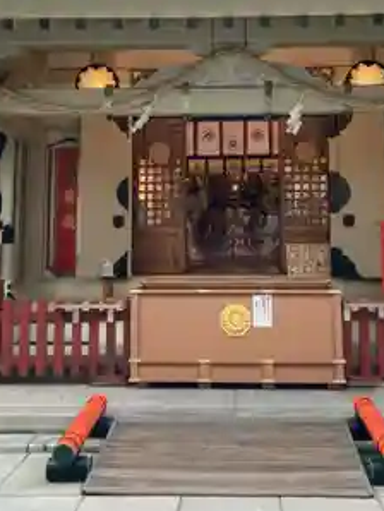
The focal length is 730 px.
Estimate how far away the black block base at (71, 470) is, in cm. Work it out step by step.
Opposite edges: (45, 469), (91, 468)
Real span ≈ 33.8 cm
Apparent span = √((91 - 45)² + (469 - 468)²) = 46 px
Distance from the camera = focal length × real span / apparent span = 730 × 33.8 / 46 = 536.4 cm
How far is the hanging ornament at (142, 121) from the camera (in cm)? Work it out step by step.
Opposite edges: (153, 104), (129, 134)
Real span ≈ 43.5 cm
Apparent span = √((153 - 129)² + (134 - 104)²) = 38 px
Distance from the camera = focal length × real span / apparent span = 730 × 43.5 / 38 = 835.7 cm
